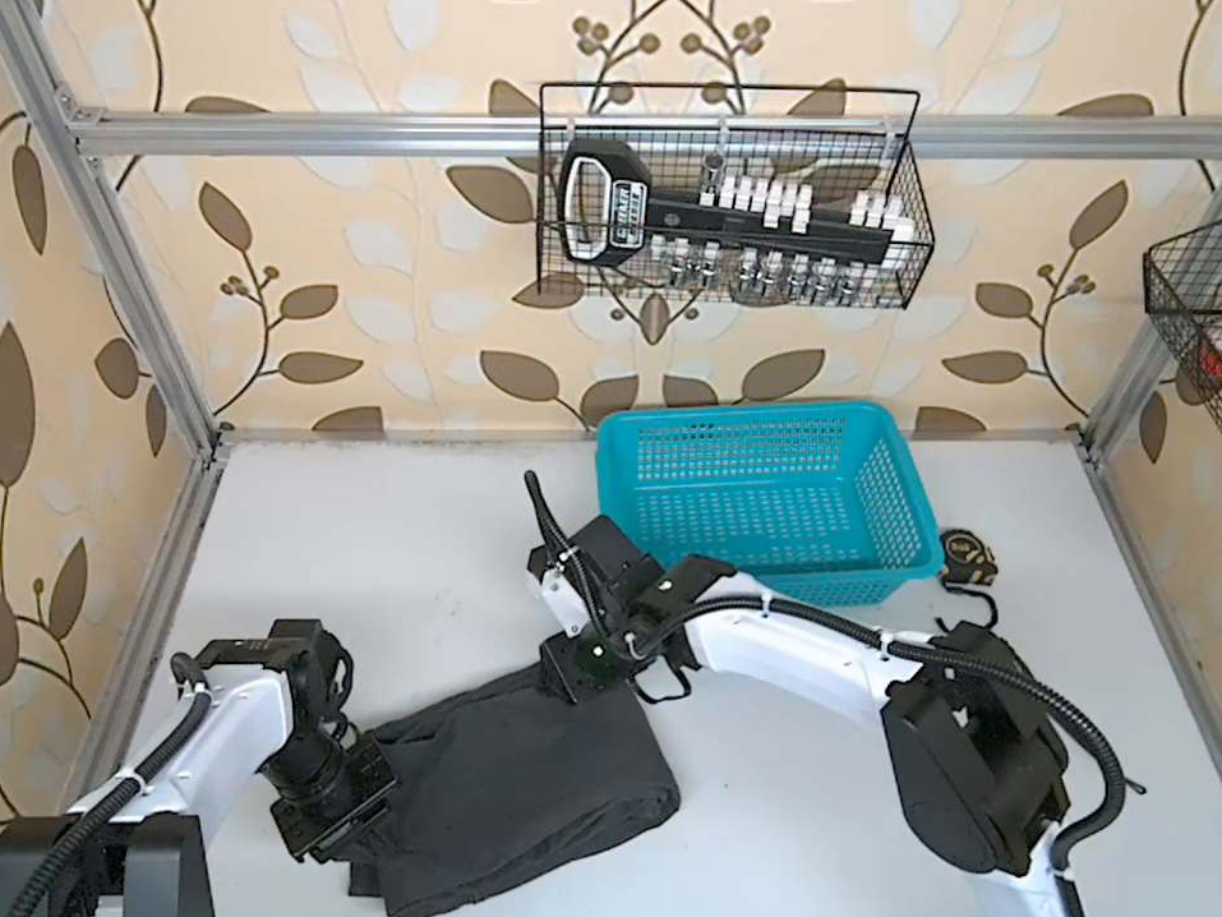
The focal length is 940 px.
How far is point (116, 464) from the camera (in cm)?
107.2
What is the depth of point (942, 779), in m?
0.535
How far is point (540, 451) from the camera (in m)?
1.218
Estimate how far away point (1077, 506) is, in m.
1.175
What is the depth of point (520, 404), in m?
1.219
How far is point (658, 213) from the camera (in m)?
0.864
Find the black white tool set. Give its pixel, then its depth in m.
(609, 212), 0.866 m
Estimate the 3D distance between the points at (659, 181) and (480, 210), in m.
0.242
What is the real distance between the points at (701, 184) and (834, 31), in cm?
20.4
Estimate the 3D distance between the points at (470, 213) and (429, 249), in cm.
6.4
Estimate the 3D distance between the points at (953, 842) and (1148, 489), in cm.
83.6
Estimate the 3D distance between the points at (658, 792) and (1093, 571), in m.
0.614
